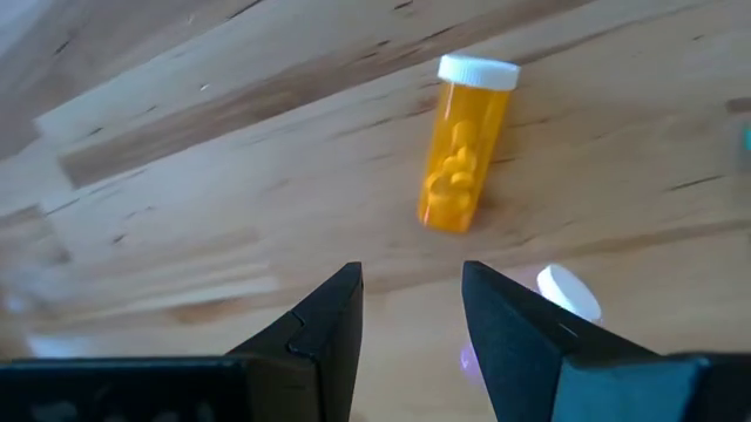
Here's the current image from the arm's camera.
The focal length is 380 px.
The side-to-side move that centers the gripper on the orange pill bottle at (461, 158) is 1.9 centimetres to the right.
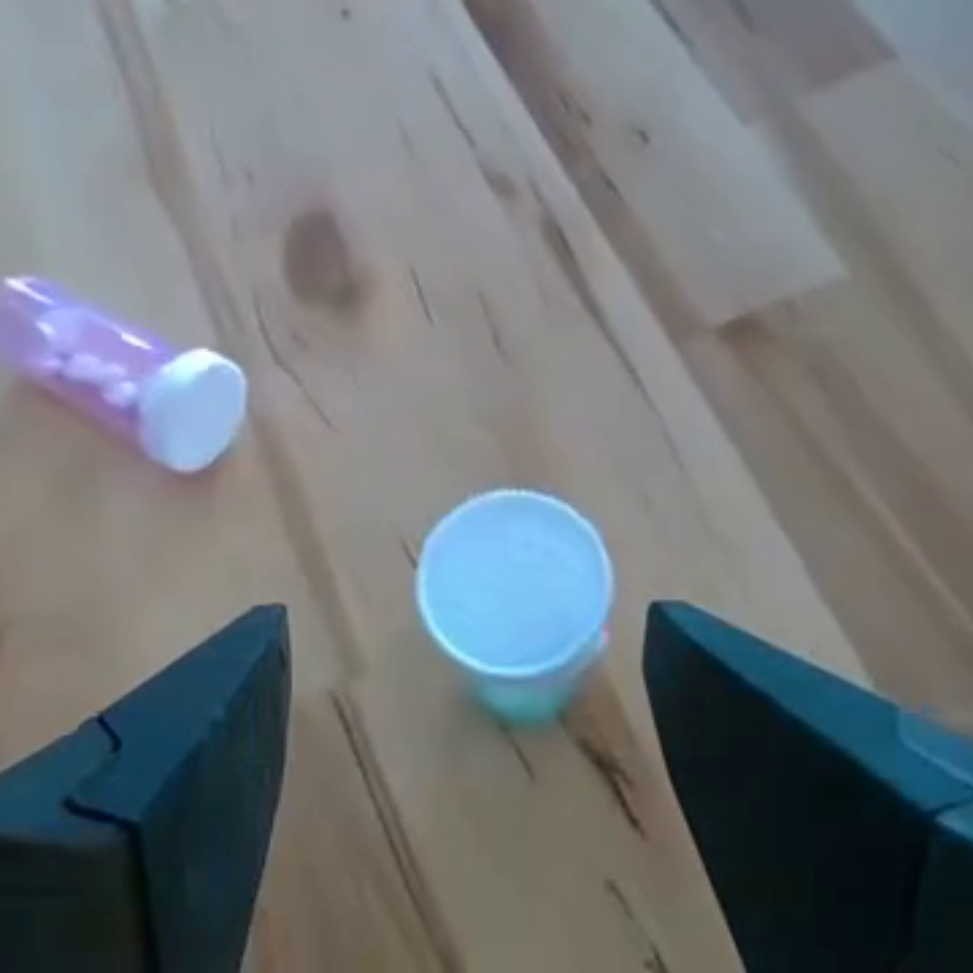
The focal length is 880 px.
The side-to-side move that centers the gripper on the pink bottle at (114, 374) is 7.4 centimetres to the left.
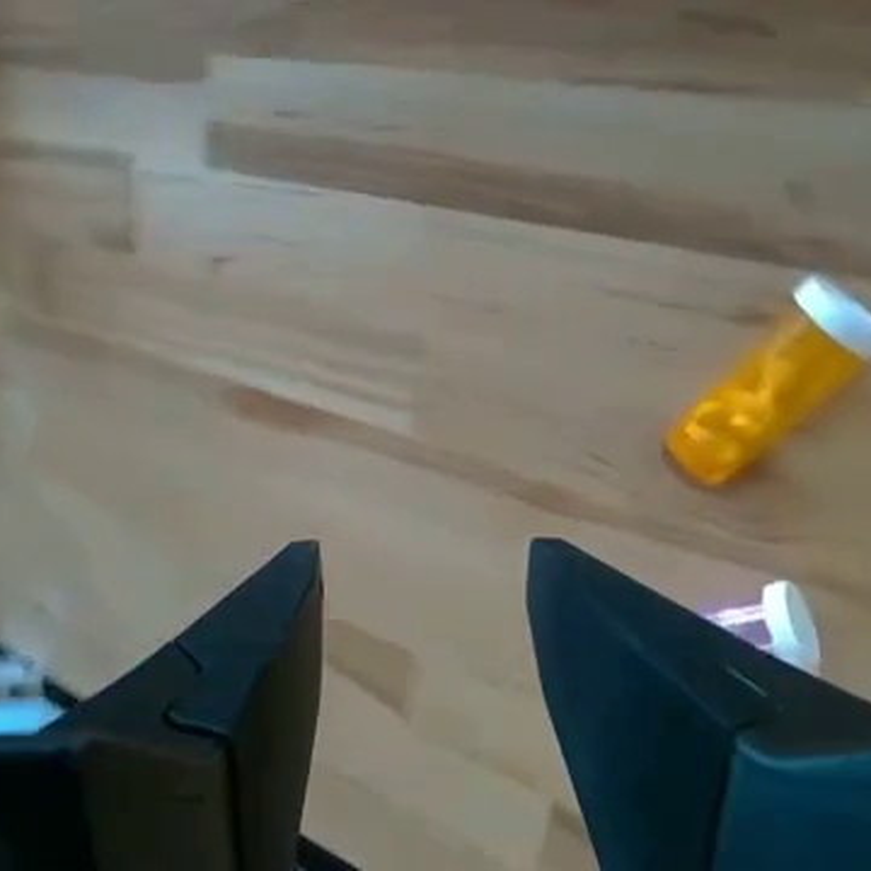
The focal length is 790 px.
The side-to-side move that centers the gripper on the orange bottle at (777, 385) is 10.8 centimetres to the right.
